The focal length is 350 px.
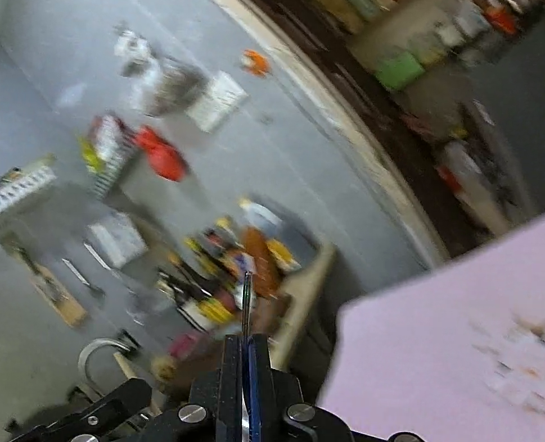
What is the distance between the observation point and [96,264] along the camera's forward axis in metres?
0.985

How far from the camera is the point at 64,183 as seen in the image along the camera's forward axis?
40.48 inches

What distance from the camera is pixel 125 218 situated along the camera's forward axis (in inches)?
42.00

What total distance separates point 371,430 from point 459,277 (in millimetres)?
256

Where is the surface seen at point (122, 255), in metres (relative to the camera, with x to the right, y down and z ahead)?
(-0.463, 0.101, 1.000)

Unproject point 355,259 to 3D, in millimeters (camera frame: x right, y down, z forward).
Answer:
(237, 105, 958)

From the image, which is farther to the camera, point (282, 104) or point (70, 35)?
point (70, 35)

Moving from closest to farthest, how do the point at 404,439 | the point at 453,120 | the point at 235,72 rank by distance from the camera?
the point at 404,439 → the point at 235,72 → the point at 453,120

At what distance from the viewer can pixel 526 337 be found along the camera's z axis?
0.967 feet

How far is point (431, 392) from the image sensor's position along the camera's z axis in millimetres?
334

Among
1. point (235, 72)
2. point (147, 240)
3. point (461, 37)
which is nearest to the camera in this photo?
point (235, 72)

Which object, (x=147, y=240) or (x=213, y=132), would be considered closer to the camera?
(x=213, y=132)

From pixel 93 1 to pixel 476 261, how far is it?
47.68 inches

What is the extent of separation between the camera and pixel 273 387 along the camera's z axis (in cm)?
8.9

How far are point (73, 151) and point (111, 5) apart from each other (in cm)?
55.9

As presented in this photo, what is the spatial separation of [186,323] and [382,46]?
179.7 cm

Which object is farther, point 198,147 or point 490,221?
point 490,221

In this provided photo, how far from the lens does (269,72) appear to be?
79.8cm

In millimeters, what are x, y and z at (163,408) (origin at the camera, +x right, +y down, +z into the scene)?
(-282, 496, 790)

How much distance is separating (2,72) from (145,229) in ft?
3.082

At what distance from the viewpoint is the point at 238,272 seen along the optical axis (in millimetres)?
1056

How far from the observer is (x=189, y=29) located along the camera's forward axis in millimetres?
800

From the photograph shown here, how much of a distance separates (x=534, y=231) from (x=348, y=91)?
4.060 ft
